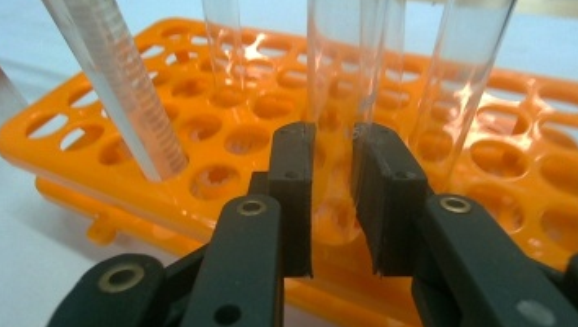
Camera-to-point at (131, 224) range in cm?
15.1
Camera-to-slant seen at (103, 66) range in cm?
10.2
Camera-to-point at (44, 226) range in cm?
18.4
Camera-to-orange rack seen at (549, 174) range in cm?
11.7
